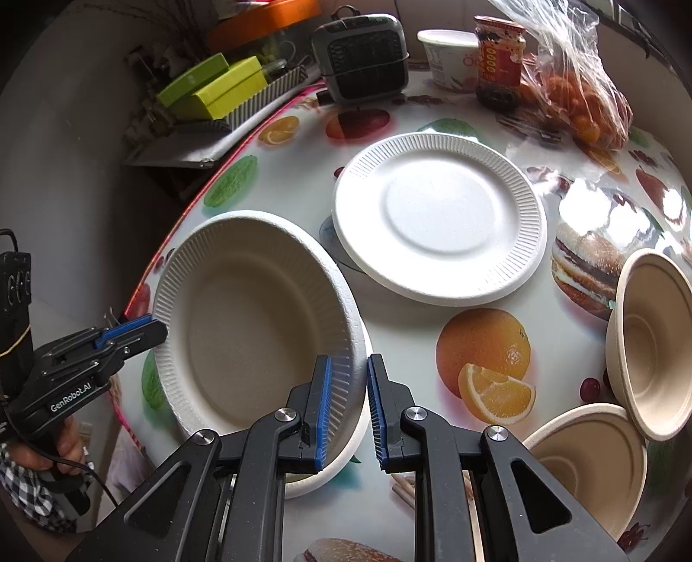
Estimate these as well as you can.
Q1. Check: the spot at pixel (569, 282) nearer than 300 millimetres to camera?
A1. yes

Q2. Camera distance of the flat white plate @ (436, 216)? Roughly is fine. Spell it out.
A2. one hundred ninety-six millimetres

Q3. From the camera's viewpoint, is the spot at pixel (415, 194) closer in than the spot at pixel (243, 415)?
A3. no

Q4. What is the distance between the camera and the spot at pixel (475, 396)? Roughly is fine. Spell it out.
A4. one hundred forty-one millimetres

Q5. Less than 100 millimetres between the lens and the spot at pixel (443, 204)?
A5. no

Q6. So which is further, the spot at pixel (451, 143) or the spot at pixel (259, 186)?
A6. the spot at pixel (259, 186)

